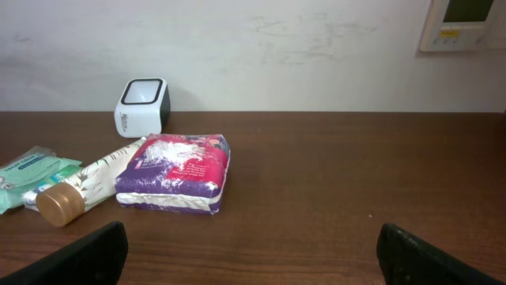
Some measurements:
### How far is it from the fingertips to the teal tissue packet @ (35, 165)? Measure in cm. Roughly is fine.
40 cm

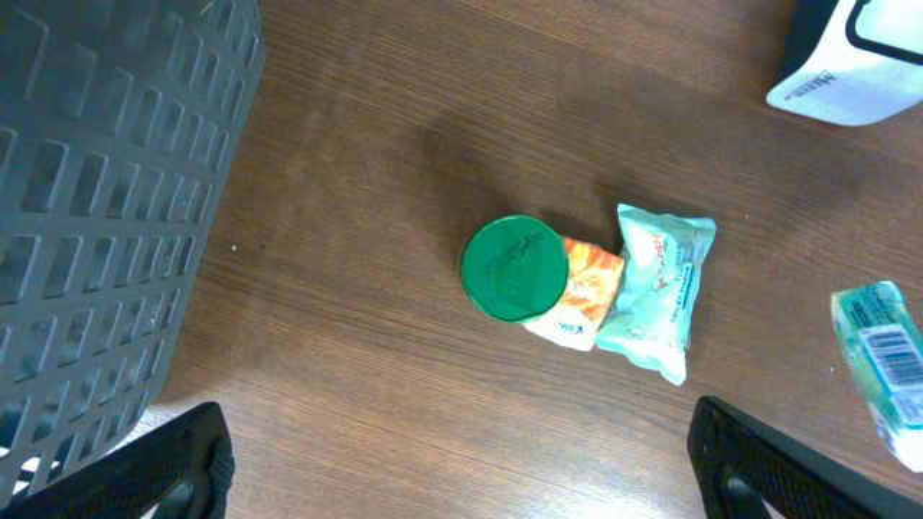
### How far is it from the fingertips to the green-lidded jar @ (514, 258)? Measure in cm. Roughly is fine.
20 cm

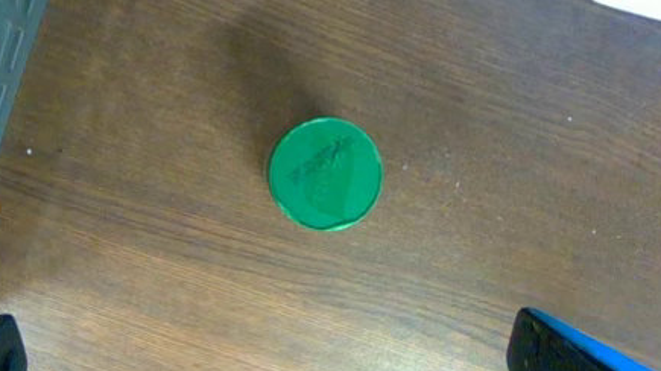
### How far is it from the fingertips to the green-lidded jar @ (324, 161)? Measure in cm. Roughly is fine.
20 cm

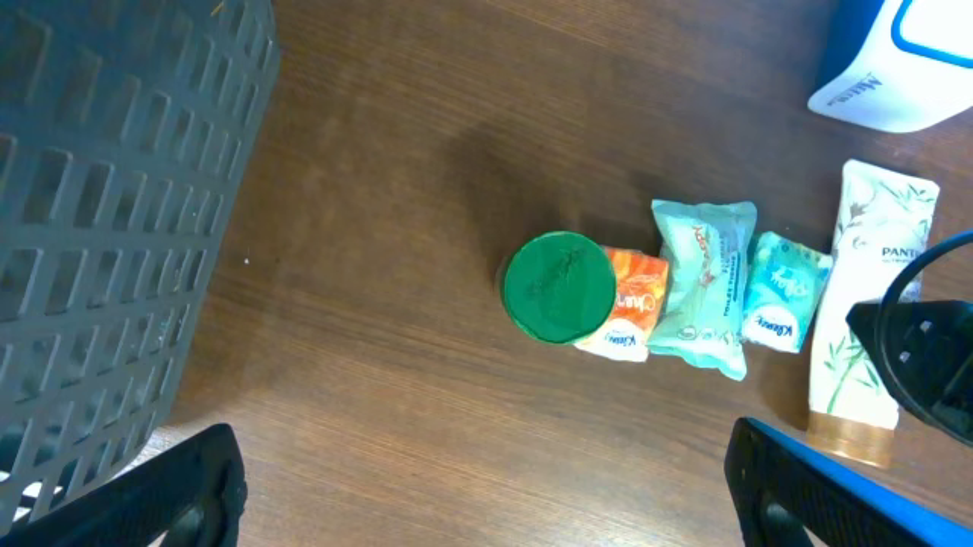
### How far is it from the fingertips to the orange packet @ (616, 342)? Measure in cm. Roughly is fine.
26 cm

